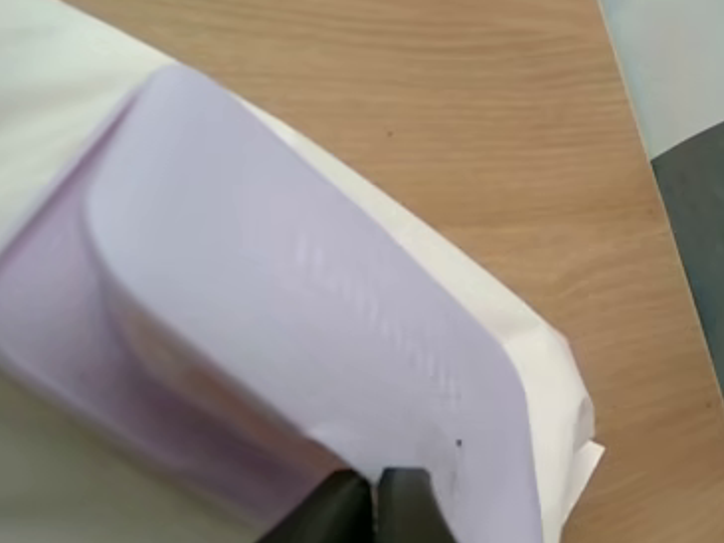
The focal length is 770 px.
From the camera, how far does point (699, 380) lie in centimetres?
31.5

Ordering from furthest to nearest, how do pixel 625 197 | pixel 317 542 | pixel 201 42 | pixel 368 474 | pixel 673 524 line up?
pixel 625 197 > pixel 673 524 > pixel 201 42 > pixel 368 474 > pixel 317 542

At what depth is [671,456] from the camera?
291 mm

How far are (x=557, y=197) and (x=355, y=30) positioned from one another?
101mm

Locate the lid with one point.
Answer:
(305, 303)

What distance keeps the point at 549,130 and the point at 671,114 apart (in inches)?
2.67

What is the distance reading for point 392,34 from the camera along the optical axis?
28.5 cm

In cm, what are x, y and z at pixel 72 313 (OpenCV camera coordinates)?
(-4.1, 0.6, 11.8)

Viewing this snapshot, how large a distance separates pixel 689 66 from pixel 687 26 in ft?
0.059

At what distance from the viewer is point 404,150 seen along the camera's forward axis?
271 mm

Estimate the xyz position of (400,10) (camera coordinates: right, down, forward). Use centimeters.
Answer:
(1.5, -9.7, 29.0)

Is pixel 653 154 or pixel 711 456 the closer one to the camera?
pixel 711 456

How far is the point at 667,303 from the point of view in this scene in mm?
319

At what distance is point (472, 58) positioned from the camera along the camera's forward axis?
30.1cm

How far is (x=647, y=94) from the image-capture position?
0.344 meters

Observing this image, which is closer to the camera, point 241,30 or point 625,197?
point 241,30

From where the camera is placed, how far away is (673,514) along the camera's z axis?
0.281 meters

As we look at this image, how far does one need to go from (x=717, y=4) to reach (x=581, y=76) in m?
0.066
